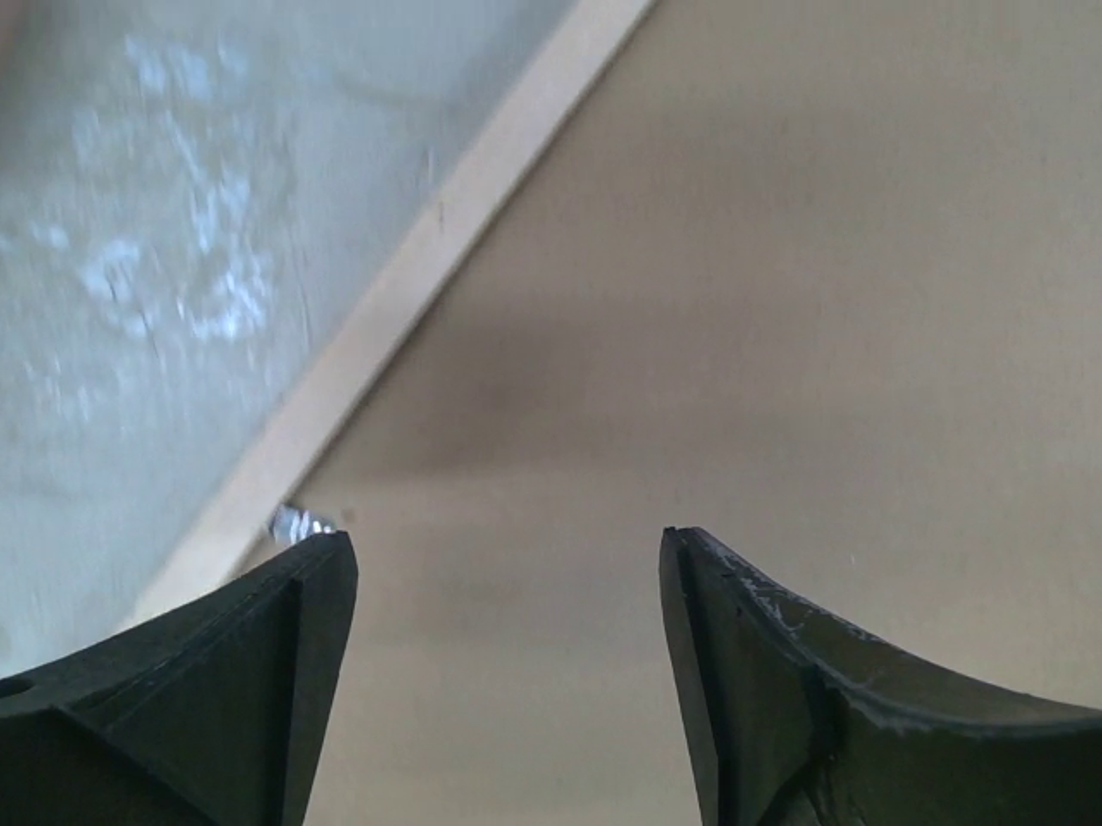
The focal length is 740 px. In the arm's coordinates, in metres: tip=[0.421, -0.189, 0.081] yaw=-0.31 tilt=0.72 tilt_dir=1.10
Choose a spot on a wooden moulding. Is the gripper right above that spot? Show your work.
Wooden moulding: at (584, 42)
Spot straight below the gripper: (488, 484)
Gap right in the picture ~ 0.024 m
Gap up in the picture ~ 0.118 m
Picture right, in the arm's axes = (cos(yaw), sin(yaw)) = (cos(-0.31), sin(-0.31)) = (0.952, -0.305)
Picture up, in the arm's axes = (-sin(yaw), cos(yaw)) = (0.305, 0.952)
Move = gap right * picture right + gap up * picture up = 0.024 * (0.952, -0.305) + 0.118 * (0.305, 0.952) = (0.059, 0.105) m
Goal = tip + move = (0.421, -0.189) + (0.059, 0.105) = (0.480, -0.084) m
Distance to move = sqrt(0.059**2 + 0.105**2) = 0.120 m
Lined up (within 0.02 m)? 0.120 >= 0.02, so no
